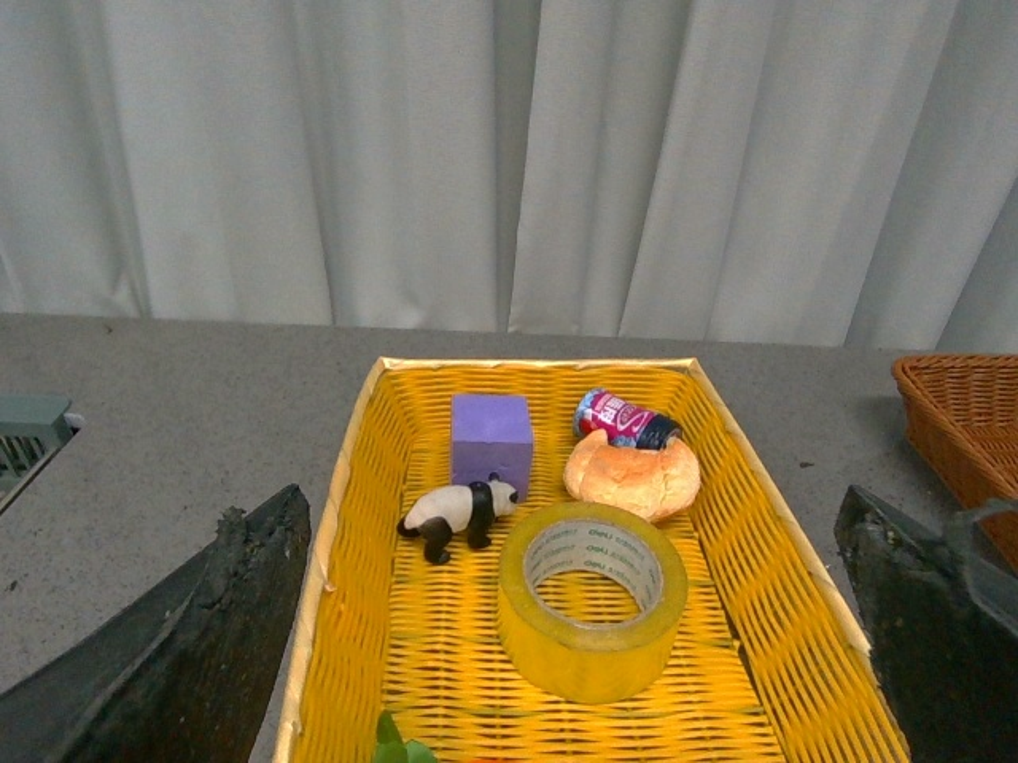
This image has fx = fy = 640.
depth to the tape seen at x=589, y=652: 13.1 inches
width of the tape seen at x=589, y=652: 4.0 inches
